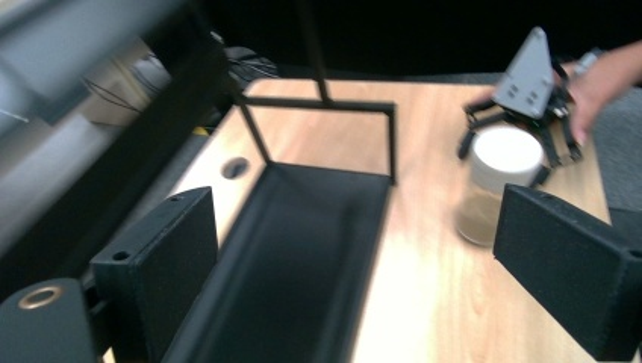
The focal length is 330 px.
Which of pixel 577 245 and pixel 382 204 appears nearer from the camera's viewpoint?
pixel 577 245

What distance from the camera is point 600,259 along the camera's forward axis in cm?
6.6

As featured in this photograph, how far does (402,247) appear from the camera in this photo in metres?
0.403

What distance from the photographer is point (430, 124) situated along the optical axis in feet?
1.734

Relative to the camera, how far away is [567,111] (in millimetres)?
399

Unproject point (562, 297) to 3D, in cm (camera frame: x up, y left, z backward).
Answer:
(-2.7, -5.6, -7.6)

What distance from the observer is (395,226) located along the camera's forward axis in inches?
16.68

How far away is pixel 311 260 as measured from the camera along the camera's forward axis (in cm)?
41.6

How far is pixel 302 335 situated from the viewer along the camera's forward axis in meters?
0.361

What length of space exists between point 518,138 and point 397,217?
0.171 m

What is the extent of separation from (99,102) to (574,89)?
1840 millimetres

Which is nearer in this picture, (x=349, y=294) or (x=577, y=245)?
(x=577, y=245)

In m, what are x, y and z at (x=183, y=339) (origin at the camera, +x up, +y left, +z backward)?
(-0.183, 0.160, -0.379)

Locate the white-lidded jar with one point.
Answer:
(494,185)

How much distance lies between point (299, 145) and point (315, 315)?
0.285 meters

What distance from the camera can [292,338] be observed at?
1.181ft

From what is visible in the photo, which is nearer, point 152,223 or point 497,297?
point 152,223

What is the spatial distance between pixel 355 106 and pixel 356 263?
196 mm
